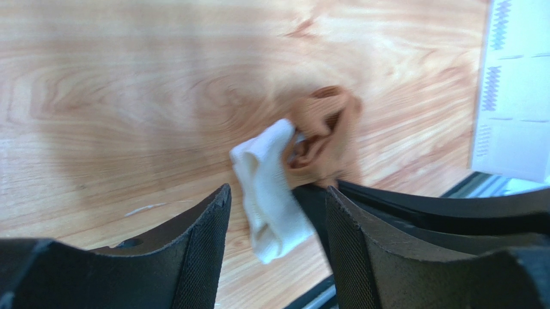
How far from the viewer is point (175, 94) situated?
137 mm

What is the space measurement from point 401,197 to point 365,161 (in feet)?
0.342

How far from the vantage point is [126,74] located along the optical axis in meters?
0.123

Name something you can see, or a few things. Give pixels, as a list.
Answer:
- white band (267,193)

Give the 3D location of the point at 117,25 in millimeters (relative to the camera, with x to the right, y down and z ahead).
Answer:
(-69, -56, 117)

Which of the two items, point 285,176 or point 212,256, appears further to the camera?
point 285,176

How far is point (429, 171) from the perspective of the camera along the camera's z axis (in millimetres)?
338

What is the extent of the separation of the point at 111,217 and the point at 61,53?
0.073m

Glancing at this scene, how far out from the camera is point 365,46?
220mm

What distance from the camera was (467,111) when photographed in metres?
0.379

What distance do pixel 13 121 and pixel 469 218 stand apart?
185 mm

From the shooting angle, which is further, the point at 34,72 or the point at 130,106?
the point at 130,106

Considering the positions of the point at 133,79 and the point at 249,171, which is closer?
the point at 133,79

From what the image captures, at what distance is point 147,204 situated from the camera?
0.139 meters

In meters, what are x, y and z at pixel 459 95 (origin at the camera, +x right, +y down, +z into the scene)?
(0.229, -0.079, 0.352)

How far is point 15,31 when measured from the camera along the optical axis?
3.91 inches

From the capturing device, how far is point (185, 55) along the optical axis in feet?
0.449

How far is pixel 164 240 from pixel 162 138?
0.071 m
